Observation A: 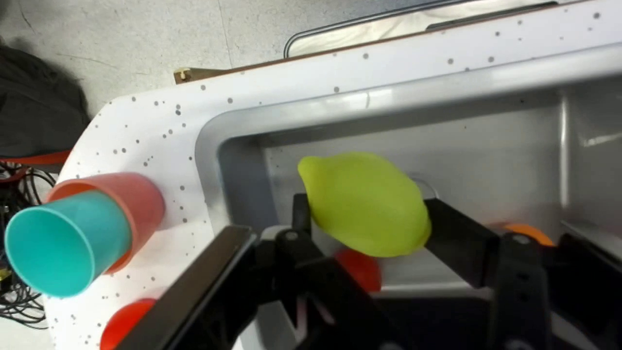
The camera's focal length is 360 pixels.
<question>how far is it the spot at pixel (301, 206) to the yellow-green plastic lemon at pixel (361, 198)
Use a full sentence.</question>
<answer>The actual distance between the spot at pixel (301, 206) and the yellow-green plastic lemon at pixel (361, 198) is close to 2.6 centimeters.</answer>
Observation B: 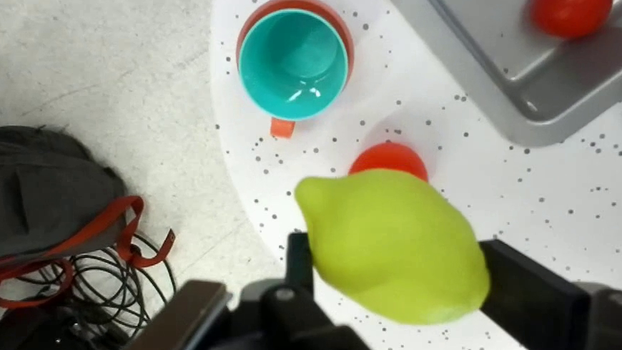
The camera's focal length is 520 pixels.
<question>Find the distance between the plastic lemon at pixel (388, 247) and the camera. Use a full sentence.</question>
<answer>The plastic lemon at pixel (388, 247) sits 14.1 centimeters from the camera.</answer>
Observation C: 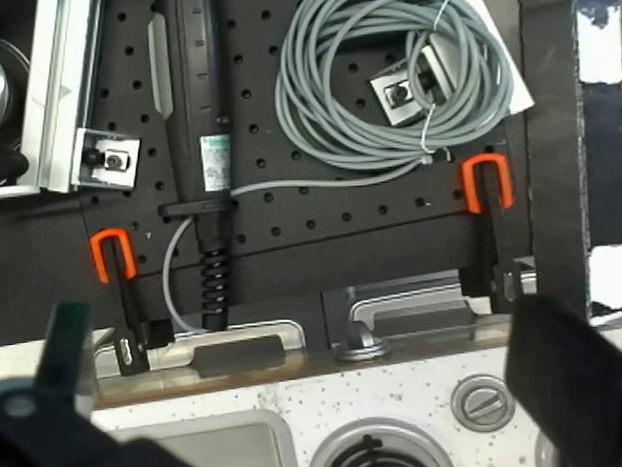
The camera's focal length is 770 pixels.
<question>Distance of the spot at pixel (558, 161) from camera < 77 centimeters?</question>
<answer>Yes.</answer>
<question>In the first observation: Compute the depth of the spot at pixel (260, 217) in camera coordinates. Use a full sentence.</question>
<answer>The estimated depth of the spot at pixel (260, 217) from the camera is 26.5 centimeters.</answer>
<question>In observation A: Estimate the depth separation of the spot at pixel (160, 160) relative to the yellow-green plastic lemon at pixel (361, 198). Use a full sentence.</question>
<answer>The spot at pixel (160, 160) is more remote from the camera than the yellow-green plastic lemon at pixel (361, 198) by 8.7 centimeters.</answer>
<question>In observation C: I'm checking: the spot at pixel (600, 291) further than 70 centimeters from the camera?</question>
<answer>No.</answer>
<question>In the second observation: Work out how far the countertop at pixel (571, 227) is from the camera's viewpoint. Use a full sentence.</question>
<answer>The estimated depth of the countertop at pixel (571, 227) from the camera is 32.0 centimeters.</answer>
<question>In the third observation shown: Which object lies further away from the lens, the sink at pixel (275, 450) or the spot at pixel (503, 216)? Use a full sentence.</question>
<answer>Comparing the spot at pixel (503, 216) and the sink at pixel (275, 450), the more distant object is the sink at pixel (275, 450).</answer>
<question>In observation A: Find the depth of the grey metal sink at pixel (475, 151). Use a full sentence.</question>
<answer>The camera depth at the grey metal sink at pixel (475, 151) is 24.7 centimeters.</answer>
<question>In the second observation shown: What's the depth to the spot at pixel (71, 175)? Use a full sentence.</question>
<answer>The camera depth at the spot at pixel (71, 175) is 82.2 centimeters.</answer>
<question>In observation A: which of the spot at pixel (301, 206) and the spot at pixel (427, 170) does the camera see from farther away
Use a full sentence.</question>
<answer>Of the pair the spot at pixel (301, 206) and the spot at pixel (427, 170), the one farther out is the spot at pixel (427, 170).</answer>
